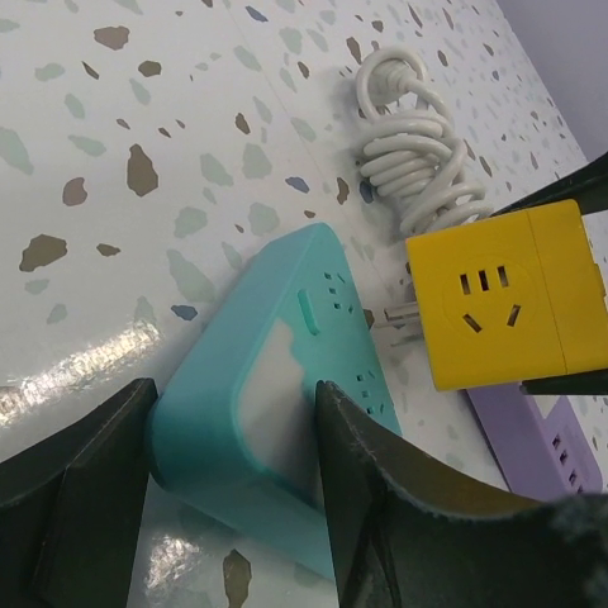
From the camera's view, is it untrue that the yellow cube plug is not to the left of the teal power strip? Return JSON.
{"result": "no"}
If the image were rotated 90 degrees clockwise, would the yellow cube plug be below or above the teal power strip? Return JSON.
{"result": "below"}
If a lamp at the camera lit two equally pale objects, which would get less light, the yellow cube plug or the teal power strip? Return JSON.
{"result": "the yellow cube plug"}
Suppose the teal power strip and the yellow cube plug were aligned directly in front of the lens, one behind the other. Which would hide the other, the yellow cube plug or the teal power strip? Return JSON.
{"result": "the teal power strip"}
